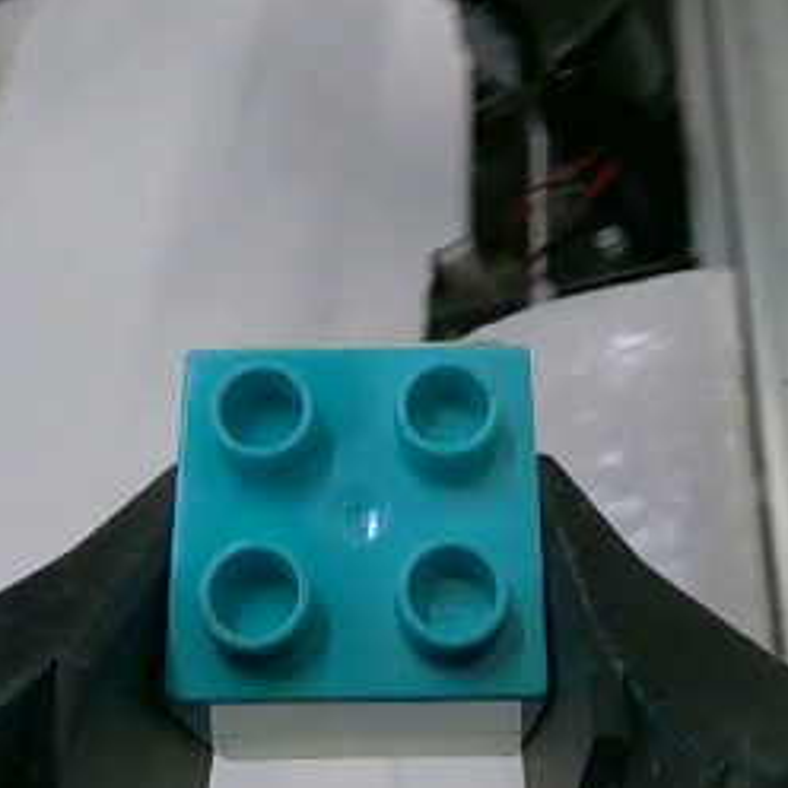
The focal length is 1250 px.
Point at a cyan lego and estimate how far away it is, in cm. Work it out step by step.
Position in the image: (354, 592)
Edges: (173, 549), (538, 549)
Size in the image = 538 − 173 = 365 px
True size ≈ 3.3 cm
Distance from the camera = focal length × true size / size in the image = 1250 × 3.3 / 365 = 11.3 cm
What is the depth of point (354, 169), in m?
0.671
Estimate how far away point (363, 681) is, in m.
0.107
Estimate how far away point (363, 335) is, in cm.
60.8
